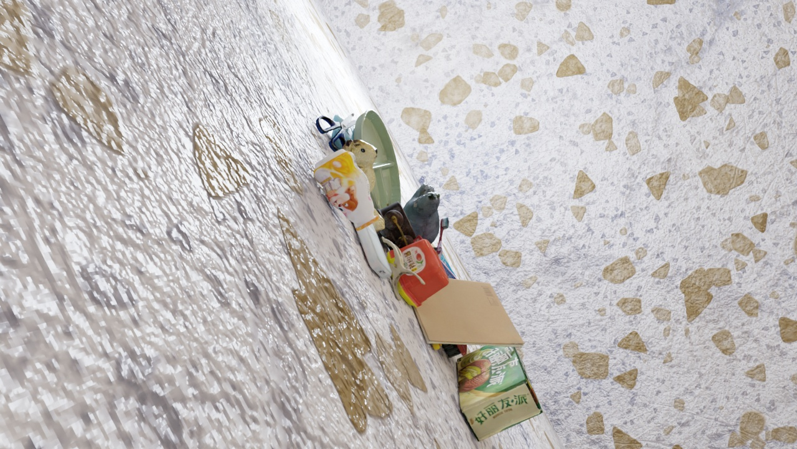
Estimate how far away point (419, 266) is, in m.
0.91
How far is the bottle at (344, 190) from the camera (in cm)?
77.7
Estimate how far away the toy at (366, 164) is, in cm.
94.4
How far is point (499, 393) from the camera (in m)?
0.96
